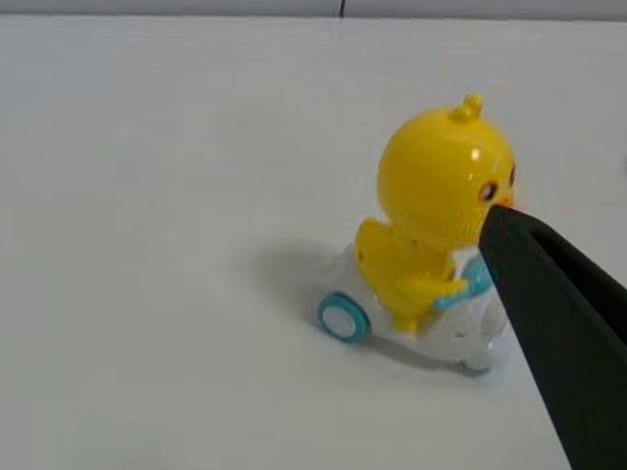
How much farther off is the spot at pixel 345,51 than the spot at pixel 528,442? No need to be exact.
Answer:
Around 29 cm.
The spot at pixel 579,422 is how far from the spot at pixel 528,442? No need to be exact.
Answer:
Around 22 cm.
What's the distance to the spot at pixel 602,261 from the camera position? No need to be exact.
Answer:
Around 40 cm.
Which has the lower depth value, the spot at pixel 409,51 or the spot at pixel 216,190?
Answer:
The spot at pixel 216,190.
